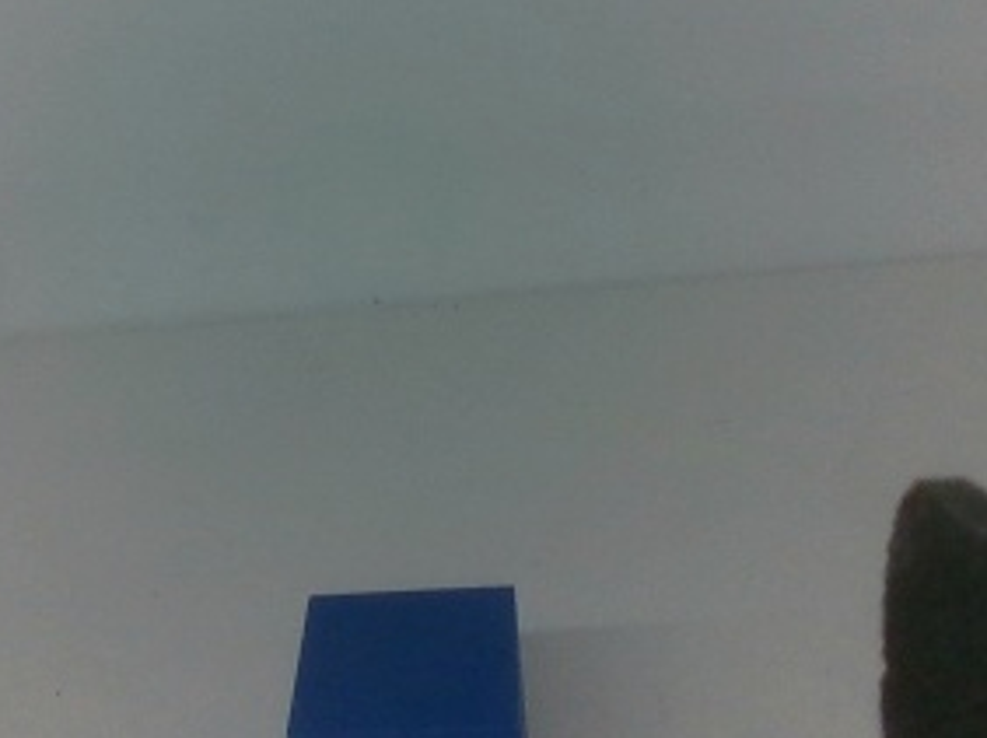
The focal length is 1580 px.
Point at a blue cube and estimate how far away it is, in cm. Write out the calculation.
Pixel: (407, 729)
Endpoints: (292, 711), (523, 711)
Apparent size = 523 - 292 = 231 px
True size ~ 5.0 cm
Distance = focal length * true size / apparent size = 1580 * 5.0 / 231 = 34.2 cm
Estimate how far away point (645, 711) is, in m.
0.407
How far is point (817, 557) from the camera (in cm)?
46.1
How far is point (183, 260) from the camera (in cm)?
64.7
